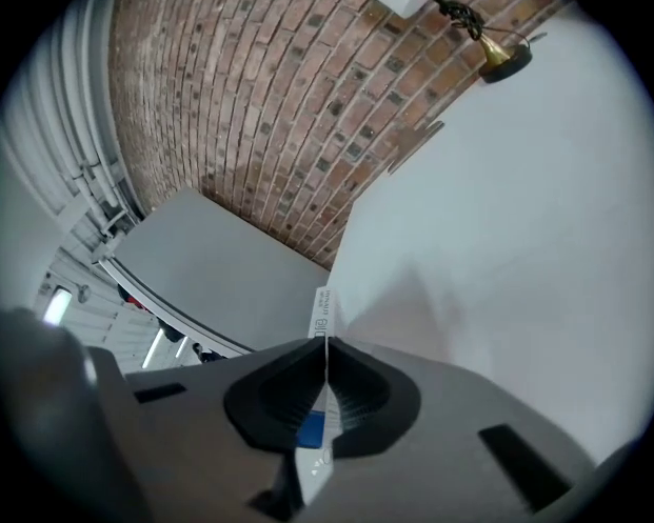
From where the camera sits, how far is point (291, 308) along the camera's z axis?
26.14 inches

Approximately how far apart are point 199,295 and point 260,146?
591 millimetres

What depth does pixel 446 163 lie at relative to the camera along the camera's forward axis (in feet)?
0.670

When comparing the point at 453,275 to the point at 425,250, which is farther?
the point at 425,250

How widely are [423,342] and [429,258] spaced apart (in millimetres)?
96

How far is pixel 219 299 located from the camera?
529mm

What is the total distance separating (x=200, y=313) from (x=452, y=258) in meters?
0.701

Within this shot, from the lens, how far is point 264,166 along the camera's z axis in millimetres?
542

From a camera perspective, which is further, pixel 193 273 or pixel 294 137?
pixel 193 273

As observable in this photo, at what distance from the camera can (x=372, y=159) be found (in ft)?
1.417

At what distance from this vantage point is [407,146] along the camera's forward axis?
1.130ft

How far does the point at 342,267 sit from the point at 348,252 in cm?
4.8

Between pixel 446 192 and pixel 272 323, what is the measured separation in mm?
664

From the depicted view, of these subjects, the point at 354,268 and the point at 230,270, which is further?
the point at 230,270

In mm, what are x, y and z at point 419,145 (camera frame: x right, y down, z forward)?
(225, -280, 302)

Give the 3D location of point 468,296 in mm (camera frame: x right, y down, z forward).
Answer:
(120, 30, 108)

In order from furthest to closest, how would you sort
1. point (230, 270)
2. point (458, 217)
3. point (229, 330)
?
point (230, 270), point (229, 330), point (458, 217)

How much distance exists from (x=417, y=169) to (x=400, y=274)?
0.793ft

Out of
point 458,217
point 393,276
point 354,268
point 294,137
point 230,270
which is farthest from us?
point 230,270

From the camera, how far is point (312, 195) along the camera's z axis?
0.598 m

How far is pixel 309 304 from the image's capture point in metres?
0.716

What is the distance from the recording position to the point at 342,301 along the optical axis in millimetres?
288

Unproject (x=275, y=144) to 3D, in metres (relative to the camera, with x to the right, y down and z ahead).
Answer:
(-0.179, -0.405, 0.463)
